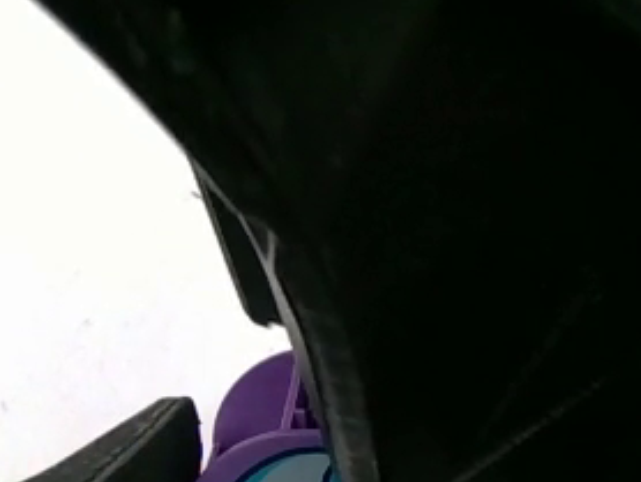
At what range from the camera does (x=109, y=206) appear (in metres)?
0.404

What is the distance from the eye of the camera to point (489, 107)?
62 millimetres

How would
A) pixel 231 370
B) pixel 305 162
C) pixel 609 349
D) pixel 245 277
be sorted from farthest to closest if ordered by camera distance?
pixel 231 370 → pixel 245 277 → pixel 609 349 → pixel 305 162

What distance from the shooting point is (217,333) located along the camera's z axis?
0.376 metres

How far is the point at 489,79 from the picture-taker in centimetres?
6.0

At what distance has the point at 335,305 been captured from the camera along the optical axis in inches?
2.57

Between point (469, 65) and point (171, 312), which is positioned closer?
point (469, 65)

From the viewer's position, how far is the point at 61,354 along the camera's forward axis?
39.4 centimetres

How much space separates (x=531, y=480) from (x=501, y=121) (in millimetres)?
41

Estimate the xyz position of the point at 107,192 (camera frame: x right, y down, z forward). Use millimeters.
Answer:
(-91, -20, 406)

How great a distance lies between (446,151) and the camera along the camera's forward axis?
2.46 inches

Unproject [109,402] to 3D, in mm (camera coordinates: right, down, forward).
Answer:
(-87, 68, 383)

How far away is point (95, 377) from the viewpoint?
0.387m

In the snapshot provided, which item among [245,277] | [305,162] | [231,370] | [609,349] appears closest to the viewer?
[305,162]

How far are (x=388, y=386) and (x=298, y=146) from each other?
0.083ft

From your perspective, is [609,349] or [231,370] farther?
[231,370]

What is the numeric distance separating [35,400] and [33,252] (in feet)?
0.211

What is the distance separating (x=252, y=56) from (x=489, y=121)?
1.8cm

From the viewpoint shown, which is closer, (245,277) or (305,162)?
(305,162)

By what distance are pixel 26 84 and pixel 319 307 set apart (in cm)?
39.5

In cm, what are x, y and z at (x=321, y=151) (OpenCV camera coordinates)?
(0.0, -0.6, 5.8)

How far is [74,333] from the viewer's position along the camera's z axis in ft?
1.295

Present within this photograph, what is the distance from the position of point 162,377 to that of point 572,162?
12.95 inches
